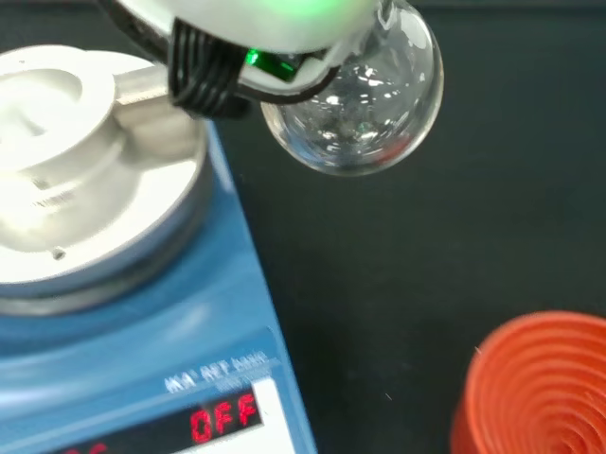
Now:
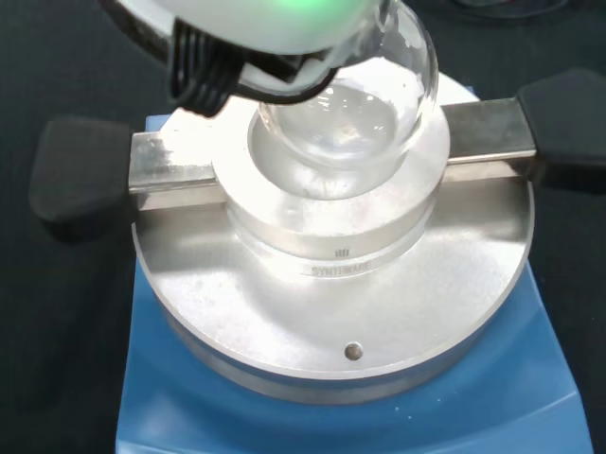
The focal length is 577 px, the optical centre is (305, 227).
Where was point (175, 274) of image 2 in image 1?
out of view
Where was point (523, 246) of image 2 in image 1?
[198, 161]
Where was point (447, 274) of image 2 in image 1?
[141, 189]
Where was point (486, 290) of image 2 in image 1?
[169, 194]
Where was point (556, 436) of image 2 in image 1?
[243, 293]
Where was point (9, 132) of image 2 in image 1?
out of view
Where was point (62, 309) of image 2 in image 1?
out of view
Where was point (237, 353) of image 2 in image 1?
out of view
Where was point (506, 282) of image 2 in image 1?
[184, 186]
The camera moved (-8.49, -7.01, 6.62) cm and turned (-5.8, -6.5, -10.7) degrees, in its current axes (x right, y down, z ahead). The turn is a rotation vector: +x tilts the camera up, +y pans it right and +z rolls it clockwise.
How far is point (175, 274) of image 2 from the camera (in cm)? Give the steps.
In image 1: out of view, so can't triangulate
Estimated depth ≈ 19.7 cm
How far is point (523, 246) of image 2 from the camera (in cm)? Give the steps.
In image 1: (198, 161)
Lens distortion: small
Corrected for the turn = (198, 161) rotated by (5.8, 6.5, 10.7) degrees = (283, 90)
Parallax in x = 283 - 523 = -240 px
Pixels from centre = 283 - 305 = -22 px
Depth = (focal length · move right - pixels from centre · move ahead) / parallax = (577 · (-8.49) - (-22) · 6.62) / (-240) = (-4898.73 - (-145.64)) / (-240) = -4753.09 / (-240) = 19.8 cm
